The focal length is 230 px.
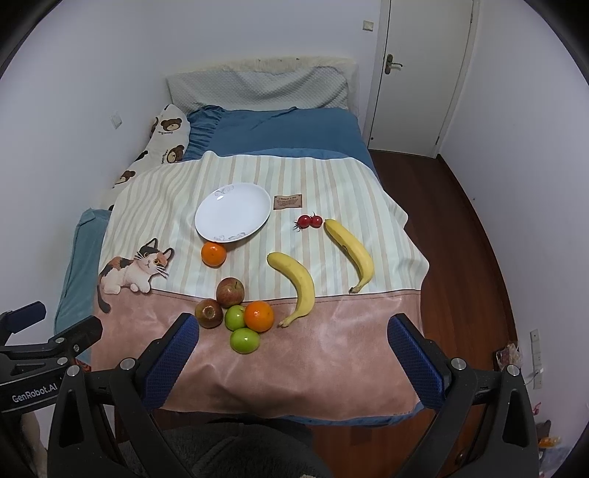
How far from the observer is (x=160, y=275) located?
46.8 cm

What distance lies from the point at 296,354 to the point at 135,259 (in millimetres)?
454

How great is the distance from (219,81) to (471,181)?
7.310 feet

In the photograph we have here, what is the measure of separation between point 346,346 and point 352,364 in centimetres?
3.6

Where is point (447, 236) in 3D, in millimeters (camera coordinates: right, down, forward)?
(1146, -93, 1431)

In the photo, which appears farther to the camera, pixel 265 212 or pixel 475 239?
pixel 475 239

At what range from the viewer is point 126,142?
1032 mm

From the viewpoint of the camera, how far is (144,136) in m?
1.20

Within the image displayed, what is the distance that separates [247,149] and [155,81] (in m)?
1.04

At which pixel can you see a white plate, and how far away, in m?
(233, 211), 0.583 m

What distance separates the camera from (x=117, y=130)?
92.7cm

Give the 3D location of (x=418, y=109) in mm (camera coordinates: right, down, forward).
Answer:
(1107, -1245, 1526)

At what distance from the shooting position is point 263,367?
38.8 cm

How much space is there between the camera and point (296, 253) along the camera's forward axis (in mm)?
500

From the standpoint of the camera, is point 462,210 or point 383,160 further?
point 383,160

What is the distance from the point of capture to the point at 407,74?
1254 mm

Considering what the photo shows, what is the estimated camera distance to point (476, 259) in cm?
132.6

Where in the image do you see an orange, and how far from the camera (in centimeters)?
[214, 254], 49.3 centimeters

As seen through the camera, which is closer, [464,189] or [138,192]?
[138,192]

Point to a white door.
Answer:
[420,70]
